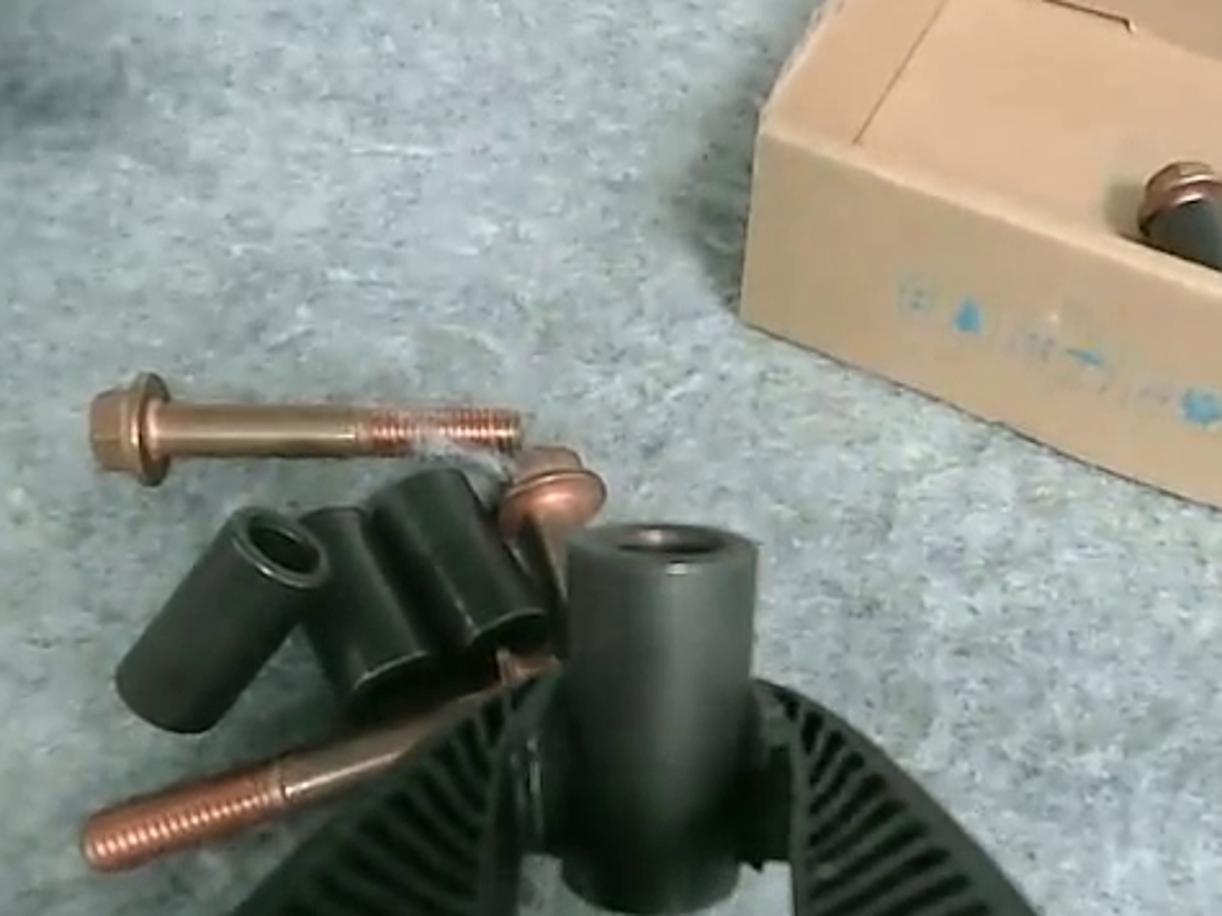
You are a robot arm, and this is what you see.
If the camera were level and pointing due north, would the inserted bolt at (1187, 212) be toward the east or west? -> east
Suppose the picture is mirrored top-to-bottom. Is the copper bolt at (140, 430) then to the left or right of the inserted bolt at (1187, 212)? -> left
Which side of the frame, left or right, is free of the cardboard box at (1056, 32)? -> left
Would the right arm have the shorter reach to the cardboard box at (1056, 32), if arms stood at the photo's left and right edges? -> yes
